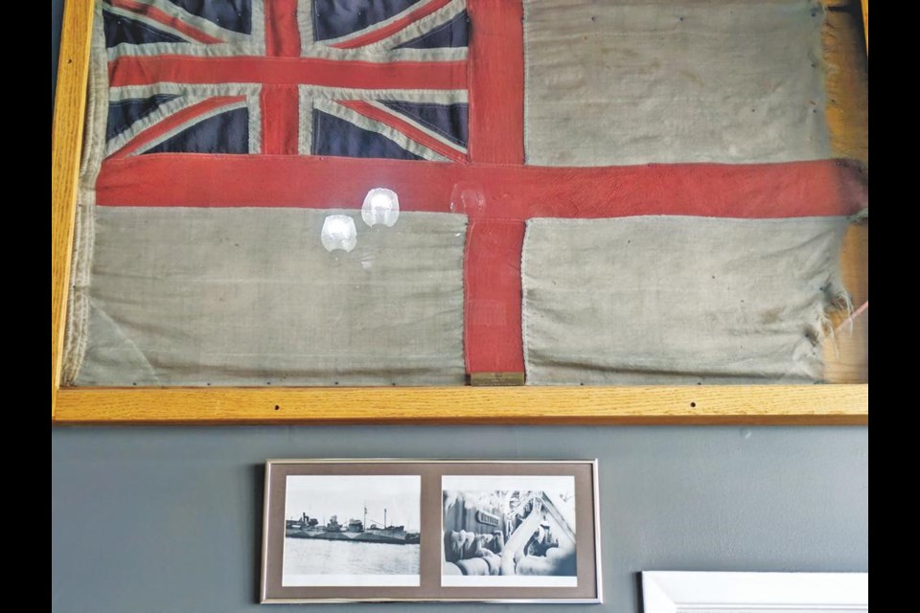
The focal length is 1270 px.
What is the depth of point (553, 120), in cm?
253.9
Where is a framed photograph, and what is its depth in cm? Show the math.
Pixel: (430, 532)
Opposite edges: (264, 529), (597, 532)
Apparent size = sqrt((597 - 264)^2 + (532 - 529)^2) = 333 px
Physical size ≈ 62.0 cm
Distance = focal length * physical size / apparent size = 1270 * 62.0 / 333 = 236.5 cm
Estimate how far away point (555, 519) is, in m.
2.366
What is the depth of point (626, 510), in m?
2.385
